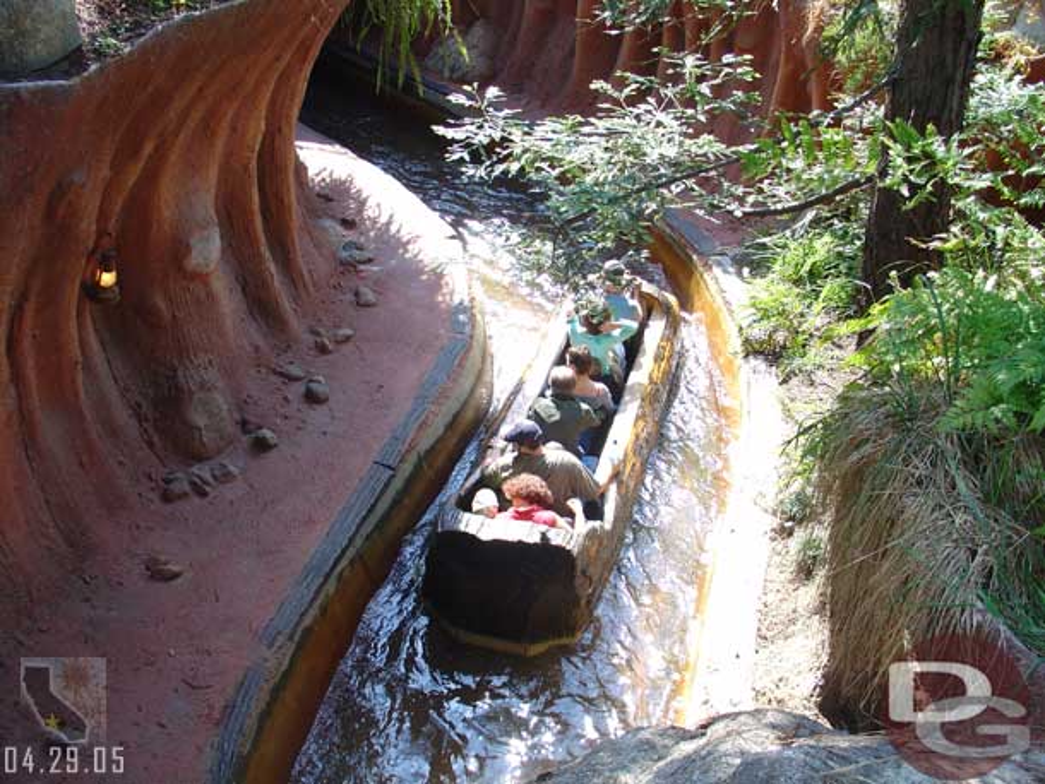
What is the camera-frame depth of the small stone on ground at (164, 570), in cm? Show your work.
Edges: (144, 567), (183, 572)
Physical span across the view ~ 20.5 cm
Span in pixels = sqrt((183 - 144)**2 + (572 - 567)**2) = 39 px
Focal length ~ 1060 px
Depth = focal length * physical span / span in pixels = 1060 * 20.5 / 39 = 557.2 cm
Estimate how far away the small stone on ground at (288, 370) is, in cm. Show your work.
Edges: (276, 364), (306, 378)
Physical span across the view ~ 22.5 cm
Span in pixels = sqrt((306 - 276)**2 + (378 - 364)**2) = 33 px
Depth = focal length * physical span / span in pixels = 1060 * 22.5 / 33 = 722.7 cm
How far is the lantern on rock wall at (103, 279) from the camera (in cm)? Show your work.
Edges: (101, 249), (101, 302)
Physical span across the view ~ 28.3 cm
Span in pixels = 302 - 249 = 53 px
Depth = focal length * physical span / span in pixels = 1060 * 28.3 / 53 = 566.0 cm
